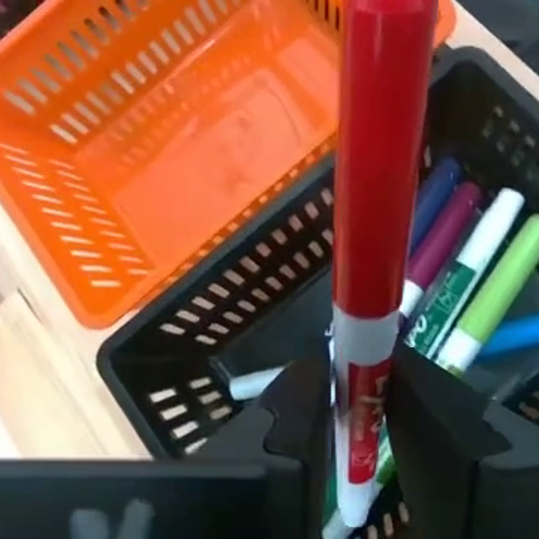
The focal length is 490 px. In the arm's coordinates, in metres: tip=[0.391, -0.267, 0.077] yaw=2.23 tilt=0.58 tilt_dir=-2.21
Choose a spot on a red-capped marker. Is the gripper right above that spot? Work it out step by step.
Red-capped marker: pixel (385, 165)
Where the gripper would land: (355, 354)
Error right in the picture ≈ 0.008 m
Error up in the picture ≈ 0.022 m
Picture right, in the arm's axes = (cos(yaw), sin(yaw)) = (cos(2.23), sin(2.23)) = (-0.612, 0.790)
Picture up, in the arm's axes = (-sin(yaw), cos(yaw)) = (-0.790, -0.612)
Move = error right × picture right + error up × picture up = 0.008 × (-0.612, 0.790) + 0.022 × (-0.790, -0.612) = (-0.022, -0.007) m
Target = tip + move = (0.391, -0.267) + (-0.022, -0.007) = (0.369, -0.274) m
Length of the move = √((-0.022)² + (-0.007)²) = 0.023 m
Lined up (within 0.02 m)? 0.023 ≥ 0.02, so no
